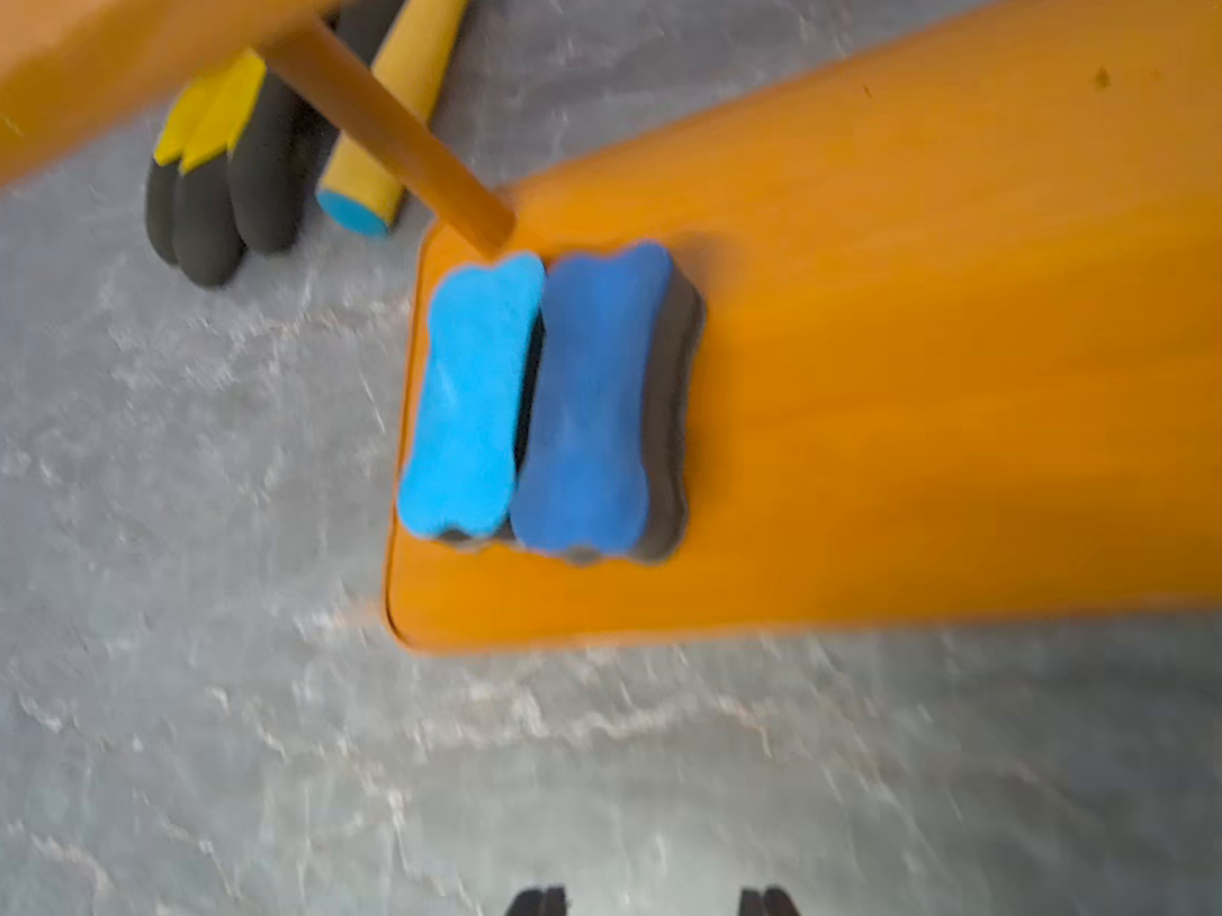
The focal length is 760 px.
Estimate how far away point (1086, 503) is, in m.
0.145
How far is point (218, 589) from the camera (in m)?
0.267
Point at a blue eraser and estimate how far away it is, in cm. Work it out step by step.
Pixel: (483, 308)
Endpoints: (448, 538), (493, 264)
Apparent span = sqrt((493 - 448)**2 + (538 - 264)**2) = 278 px
Physical span ~ 6.9 cm
Depth = focal length * physical span / apparent span = 760 * 6.9 / 278 = 18.9 cm
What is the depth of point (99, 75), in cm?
8.0
